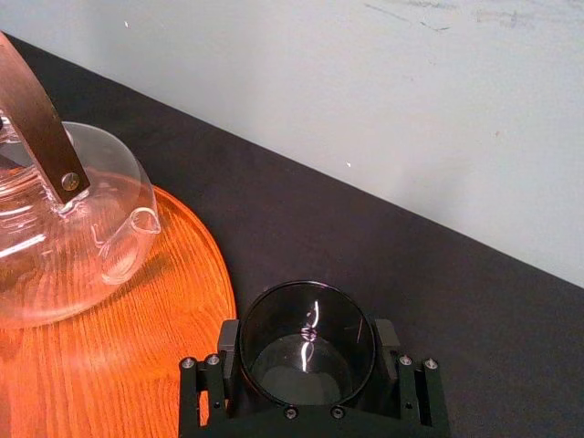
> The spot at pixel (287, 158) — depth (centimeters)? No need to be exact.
37 centimeters, roughly.
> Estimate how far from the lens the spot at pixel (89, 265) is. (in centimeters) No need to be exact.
Approximately 21 centimeters.
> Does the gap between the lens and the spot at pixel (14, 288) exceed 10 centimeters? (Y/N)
Y
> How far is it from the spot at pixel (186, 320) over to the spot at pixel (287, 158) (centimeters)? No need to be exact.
About 20 centimeters apart.
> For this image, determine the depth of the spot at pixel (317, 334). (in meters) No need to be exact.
Depth: 0.21 meters.
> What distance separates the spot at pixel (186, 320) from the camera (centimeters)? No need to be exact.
23 centimeters or so.
